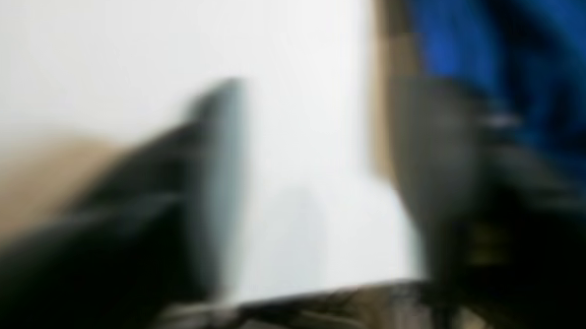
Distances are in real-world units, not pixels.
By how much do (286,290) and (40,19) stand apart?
112 millimetres

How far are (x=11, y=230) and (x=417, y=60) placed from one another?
0.444 feet

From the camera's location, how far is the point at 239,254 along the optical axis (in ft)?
0.560

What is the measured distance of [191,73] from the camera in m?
0.170

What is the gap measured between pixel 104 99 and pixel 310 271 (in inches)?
3.27

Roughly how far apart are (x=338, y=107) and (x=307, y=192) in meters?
0.029

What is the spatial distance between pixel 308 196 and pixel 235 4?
66 mm

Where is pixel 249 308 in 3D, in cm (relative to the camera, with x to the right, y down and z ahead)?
(-1.3, 4.5, 17.1)

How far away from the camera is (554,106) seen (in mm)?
156

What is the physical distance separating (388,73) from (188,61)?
0.064 m

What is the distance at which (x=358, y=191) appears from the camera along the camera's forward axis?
0.570 ft

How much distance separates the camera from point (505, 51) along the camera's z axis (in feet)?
0.517

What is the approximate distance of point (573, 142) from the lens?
15.6 centimetres

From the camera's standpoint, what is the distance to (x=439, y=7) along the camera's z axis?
0.530 ft

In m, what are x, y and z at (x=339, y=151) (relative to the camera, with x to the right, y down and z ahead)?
(0.015, -0.004, 0.173)

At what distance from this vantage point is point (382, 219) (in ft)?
0.572

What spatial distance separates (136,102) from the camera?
16.9 cm

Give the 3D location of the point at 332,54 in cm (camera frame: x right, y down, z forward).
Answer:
(1.3, -3.6, 17.3)
